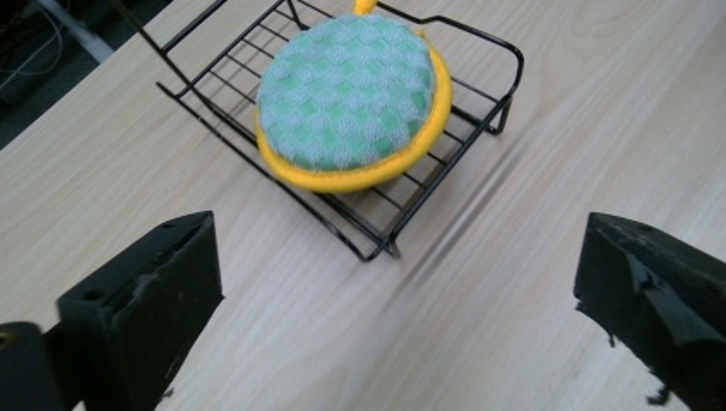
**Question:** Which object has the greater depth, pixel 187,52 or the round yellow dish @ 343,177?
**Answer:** pixel 187,52

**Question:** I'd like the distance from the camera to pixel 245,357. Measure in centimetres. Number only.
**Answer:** 22.4

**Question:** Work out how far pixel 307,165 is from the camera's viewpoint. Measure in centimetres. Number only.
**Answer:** 19.6

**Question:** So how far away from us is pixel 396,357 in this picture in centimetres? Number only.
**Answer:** 20.8

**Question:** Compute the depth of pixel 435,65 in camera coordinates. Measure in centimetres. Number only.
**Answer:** 21.1

